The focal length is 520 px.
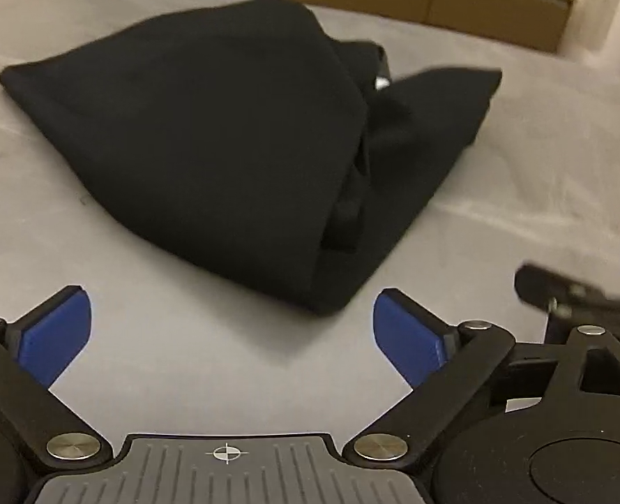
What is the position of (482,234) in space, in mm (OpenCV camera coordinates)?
(114, -9, 329)

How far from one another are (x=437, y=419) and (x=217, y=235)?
181mm

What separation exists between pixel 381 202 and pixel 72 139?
0.19 meters

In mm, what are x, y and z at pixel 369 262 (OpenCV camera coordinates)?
(32, 6, 279)

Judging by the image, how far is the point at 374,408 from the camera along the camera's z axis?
8.78 inches

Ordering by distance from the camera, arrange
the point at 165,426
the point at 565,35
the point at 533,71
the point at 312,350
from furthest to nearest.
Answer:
the point at 565,35 > the point at 533,71 > the point at 312,350 > the point at 165,426

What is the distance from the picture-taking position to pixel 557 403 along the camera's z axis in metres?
0.07

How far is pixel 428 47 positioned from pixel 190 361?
517 mm

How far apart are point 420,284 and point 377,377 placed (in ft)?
0.23

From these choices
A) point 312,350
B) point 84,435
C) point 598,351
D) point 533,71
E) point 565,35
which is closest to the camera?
point 84,435

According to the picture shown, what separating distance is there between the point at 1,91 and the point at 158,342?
0.27 m

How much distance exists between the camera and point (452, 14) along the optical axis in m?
1.64

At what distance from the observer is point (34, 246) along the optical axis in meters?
0.25

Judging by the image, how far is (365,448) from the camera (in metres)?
0.07

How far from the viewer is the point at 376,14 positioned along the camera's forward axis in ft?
5.25

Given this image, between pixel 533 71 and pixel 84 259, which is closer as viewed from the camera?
pixel 84 259

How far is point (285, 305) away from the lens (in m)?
0.26

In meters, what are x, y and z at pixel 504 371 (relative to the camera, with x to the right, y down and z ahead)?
(0.035, 0.022, 0.087)

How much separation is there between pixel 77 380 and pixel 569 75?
2.401 feet

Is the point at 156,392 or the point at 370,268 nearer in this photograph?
the point at 156,392

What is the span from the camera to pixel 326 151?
26.3cm

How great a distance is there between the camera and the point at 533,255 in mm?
325

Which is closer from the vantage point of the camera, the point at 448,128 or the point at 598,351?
the point at 598,351
